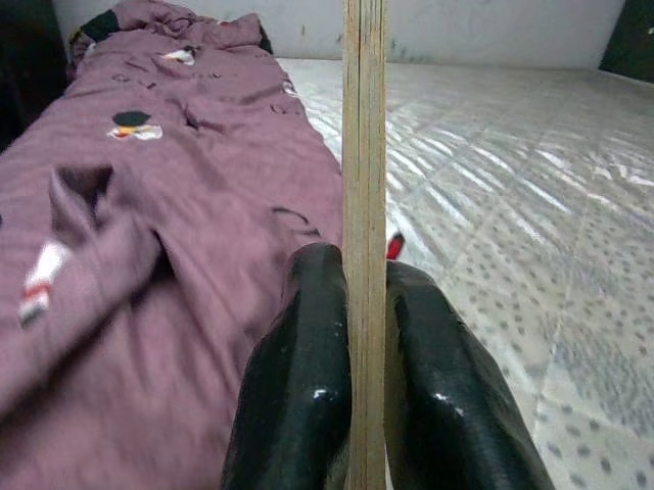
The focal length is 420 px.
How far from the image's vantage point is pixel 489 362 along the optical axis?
6.5 centimetres

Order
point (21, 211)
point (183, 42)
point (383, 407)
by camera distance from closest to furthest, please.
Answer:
point (383, 407) < point (21, 211) < point (183, 42)

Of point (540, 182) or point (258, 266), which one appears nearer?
point (258, 266)

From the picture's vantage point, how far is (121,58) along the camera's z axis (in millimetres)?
881

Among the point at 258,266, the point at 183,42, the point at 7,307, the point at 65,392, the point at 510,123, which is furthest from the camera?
the point at 183,42

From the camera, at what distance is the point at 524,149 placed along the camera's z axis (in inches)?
27.45

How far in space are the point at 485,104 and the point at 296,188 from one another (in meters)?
0.708

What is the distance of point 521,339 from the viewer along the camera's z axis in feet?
1.008

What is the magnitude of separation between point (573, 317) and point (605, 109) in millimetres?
951

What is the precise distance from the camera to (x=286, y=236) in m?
0.256

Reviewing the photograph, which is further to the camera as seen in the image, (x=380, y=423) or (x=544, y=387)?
(x=544, y=387)

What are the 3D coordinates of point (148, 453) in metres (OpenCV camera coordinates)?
(-0.065, 0.076, 0.148)

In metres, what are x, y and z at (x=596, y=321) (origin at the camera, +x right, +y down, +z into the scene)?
(0.214, 0.063, 0.331)

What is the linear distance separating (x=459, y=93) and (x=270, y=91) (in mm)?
512

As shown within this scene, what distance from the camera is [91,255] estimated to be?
0.173 meters

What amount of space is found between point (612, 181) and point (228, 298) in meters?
0.629

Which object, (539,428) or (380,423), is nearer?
(380,423)

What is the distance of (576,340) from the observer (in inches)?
12.22

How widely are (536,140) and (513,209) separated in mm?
325

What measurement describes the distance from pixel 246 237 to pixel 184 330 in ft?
0.237

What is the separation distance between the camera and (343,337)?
65 mm

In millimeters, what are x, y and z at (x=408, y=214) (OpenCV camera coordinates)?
(88, -31, 465)

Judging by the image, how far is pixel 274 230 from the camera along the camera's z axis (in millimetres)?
252
